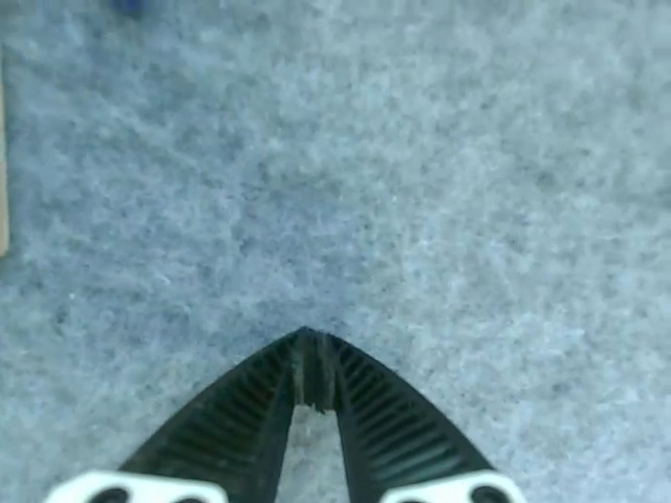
distance from camera to pixel (460, 468) (centimetres) ... 8.1
viewer distance to pixel (622, 449) (centimetres) ... 12.2
lens-to-pixel (210, 67) distance (centimetres) ... 10.1
pixel (43, 309) distance to camera (centimetres) ... 11.1
distance from camera to pixel (401, 454) (centimetres) ... 8.3
est. distance pixel (39, 143) to pixel (401, 454) (centimetres) ... 9.9
distance between pixel (43, 309) and pixel (444, 188) (centimetres) ... 9.7
camera-to-pixel (444, 188) distance (centimetres) ... 10.8
